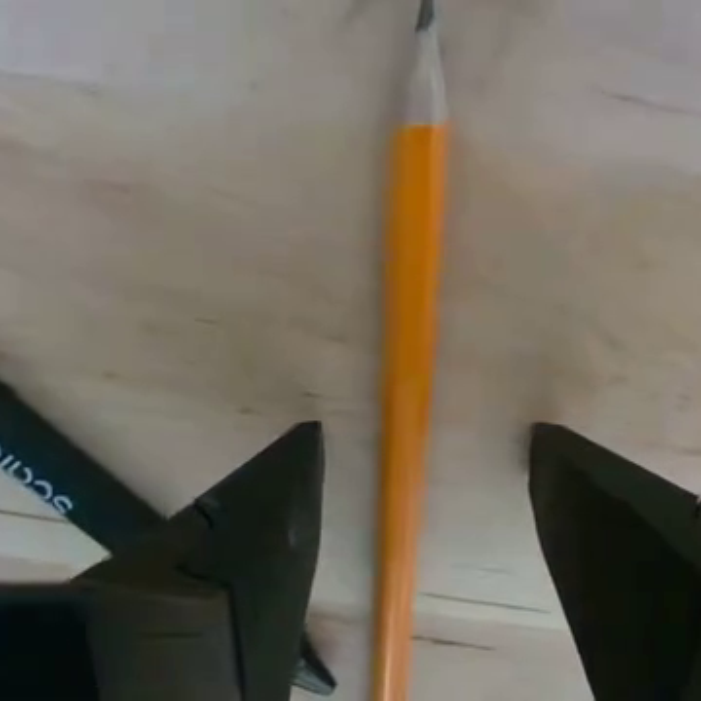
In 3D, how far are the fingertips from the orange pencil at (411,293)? The Euclidean distance from the gripper fingertips to the orange pencil at (411,293) is 3.2 cm.
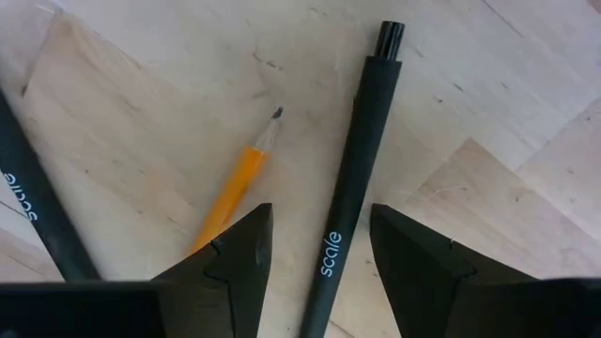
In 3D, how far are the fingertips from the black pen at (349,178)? The Euclidean distance from the gripper fingertips to the black pen at (349,178) is 2.0 cm.
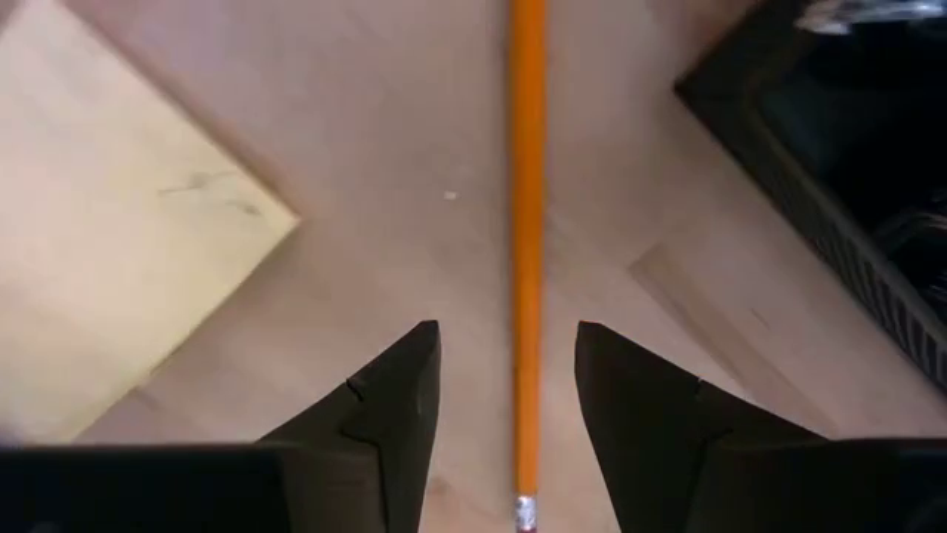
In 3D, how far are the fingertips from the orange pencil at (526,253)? The Euclidean distance from the gripper fingertips to the orange pencil at (526,253) is 2.8 cm.
